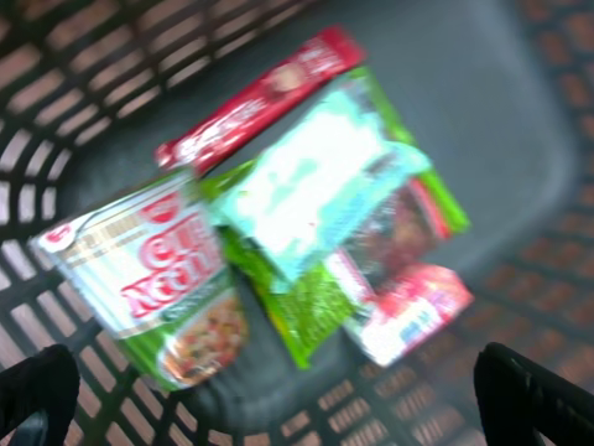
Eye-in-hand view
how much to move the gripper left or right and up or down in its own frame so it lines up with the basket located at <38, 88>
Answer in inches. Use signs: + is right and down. (-4.1, -1.9)
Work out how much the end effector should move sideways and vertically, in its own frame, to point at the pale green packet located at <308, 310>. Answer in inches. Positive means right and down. (0.8, 3.9)
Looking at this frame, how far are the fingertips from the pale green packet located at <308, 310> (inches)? 7.0
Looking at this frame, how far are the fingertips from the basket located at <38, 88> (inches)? 6.4
